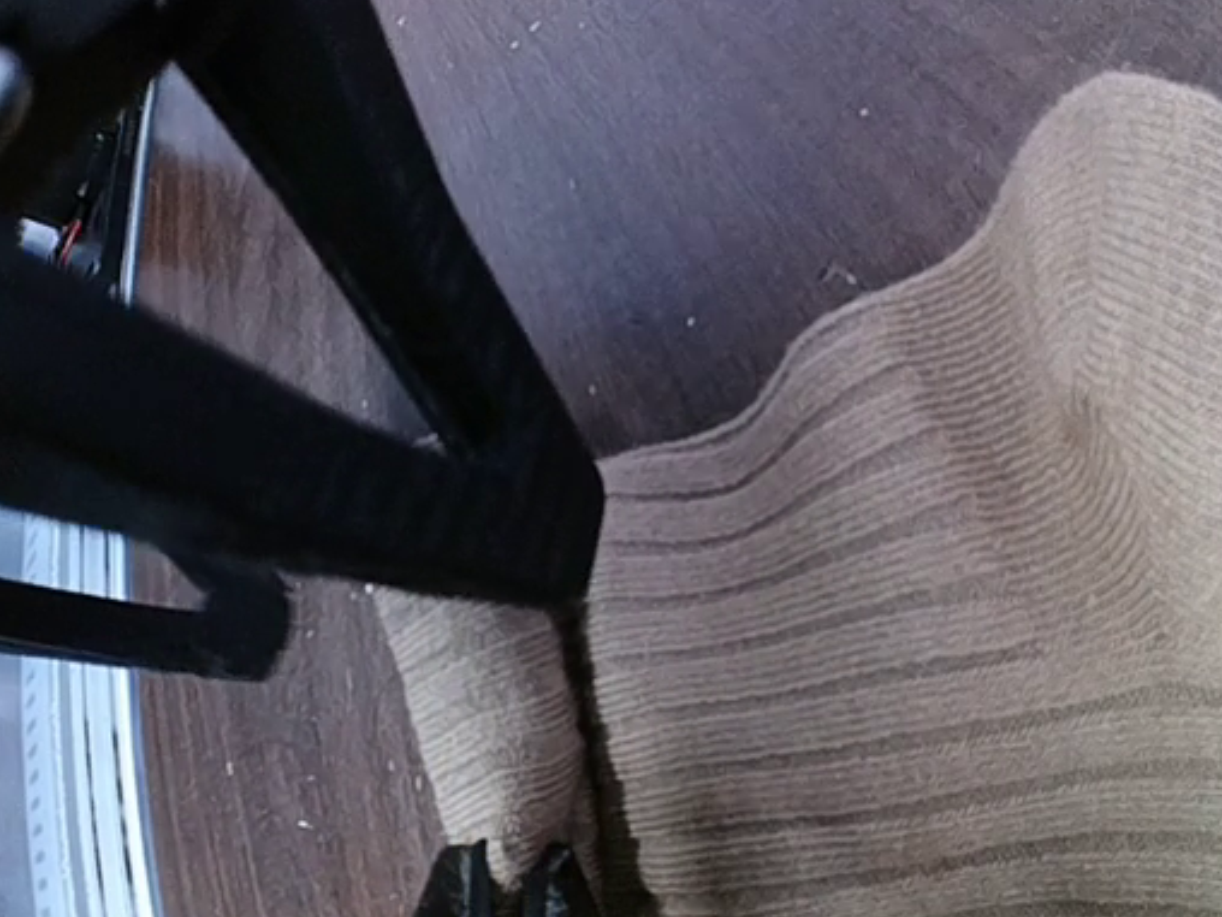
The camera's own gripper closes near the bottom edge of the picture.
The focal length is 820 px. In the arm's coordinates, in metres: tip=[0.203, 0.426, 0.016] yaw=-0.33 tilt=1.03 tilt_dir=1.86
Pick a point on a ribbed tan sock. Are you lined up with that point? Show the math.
Ribbed tan sock: pixel (922, 617)
Going straight down, the gripper lands at: (511, 880)
Error right in the image: about 0.051 m
Error up in the image: about 0.028 m
Image right, in the arm's axes = (cos(yaw), sin(yaw)) = (cos(-0.33), sin(-0.33)) = (0.946, -0.324)
Image up, in the arm's axes = (-sin(yaw), cos(yaw)) = (0.324, 0.946)
Move = error right * image right + error up * image up = 0.051 * (0.946, -0.324) + 0.028 * (0.324, 0.946) = (0.057, 0.010) m
Target = tip + move = (0.203, 0.426) + (0.057, 0.010) = (0.260, 0.436) m
Length of the move = sqrt(0.057^2 + 0.010^2) = 0.058 m
Lined up (within 0.02 m)? 0.058 >= 0.02, so no
